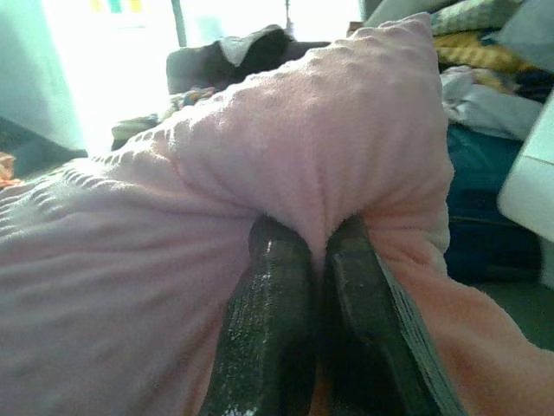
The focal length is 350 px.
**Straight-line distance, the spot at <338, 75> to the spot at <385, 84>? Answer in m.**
0.015 m.

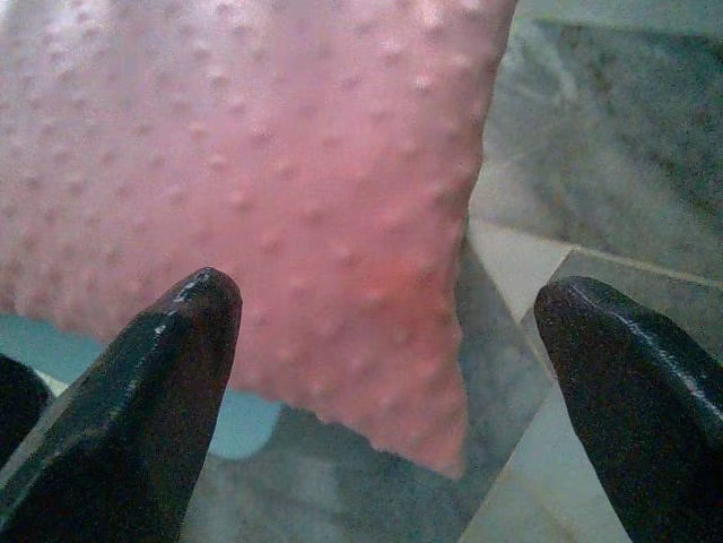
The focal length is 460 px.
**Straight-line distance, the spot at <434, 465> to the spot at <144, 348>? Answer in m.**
0.123 m.

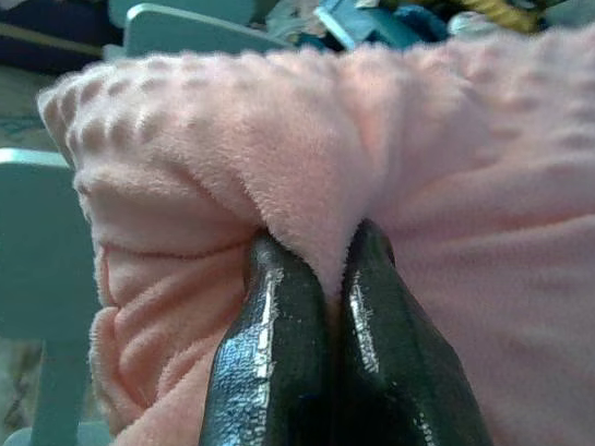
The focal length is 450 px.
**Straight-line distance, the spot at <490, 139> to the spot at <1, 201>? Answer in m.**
0.326 m.

